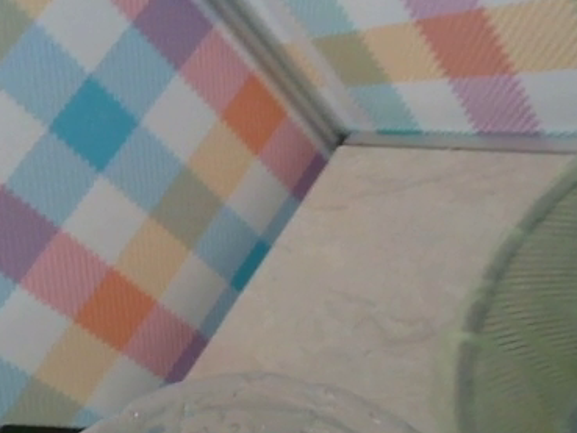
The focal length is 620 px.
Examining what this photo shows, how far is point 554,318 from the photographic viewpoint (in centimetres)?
30.4

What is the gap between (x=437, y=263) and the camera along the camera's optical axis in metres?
0.695

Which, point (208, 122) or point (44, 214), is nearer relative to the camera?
point (44, 214)

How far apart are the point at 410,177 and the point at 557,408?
1.803ft

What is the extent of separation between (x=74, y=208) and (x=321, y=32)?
0.390m

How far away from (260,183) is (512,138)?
1.177ft

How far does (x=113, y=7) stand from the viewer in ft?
2.519

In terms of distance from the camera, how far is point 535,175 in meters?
0.692

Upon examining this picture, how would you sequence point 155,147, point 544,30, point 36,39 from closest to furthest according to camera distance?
point 544,30 → point 36,39 → point 155,147

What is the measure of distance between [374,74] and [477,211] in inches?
9.59

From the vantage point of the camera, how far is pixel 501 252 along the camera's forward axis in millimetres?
294

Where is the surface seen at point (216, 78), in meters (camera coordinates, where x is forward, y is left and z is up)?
(0.875, 0.102, 0.191)

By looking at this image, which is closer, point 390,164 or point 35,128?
point 35,128

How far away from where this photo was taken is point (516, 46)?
0.663 m

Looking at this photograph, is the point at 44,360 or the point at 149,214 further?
the point at 149,214

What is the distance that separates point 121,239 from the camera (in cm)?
80.9

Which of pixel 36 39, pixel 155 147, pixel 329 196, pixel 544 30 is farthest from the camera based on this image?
pixel 329 196

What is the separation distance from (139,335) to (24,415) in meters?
0.185

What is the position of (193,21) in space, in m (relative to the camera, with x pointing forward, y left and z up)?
(0.841, 0.129, 0.261)

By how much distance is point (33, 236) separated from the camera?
0.733m

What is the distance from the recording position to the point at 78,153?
75.9 cm

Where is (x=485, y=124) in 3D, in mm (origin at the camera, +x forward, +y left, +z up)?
(793, -241, 112)

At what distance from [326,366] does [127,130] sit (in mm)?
393
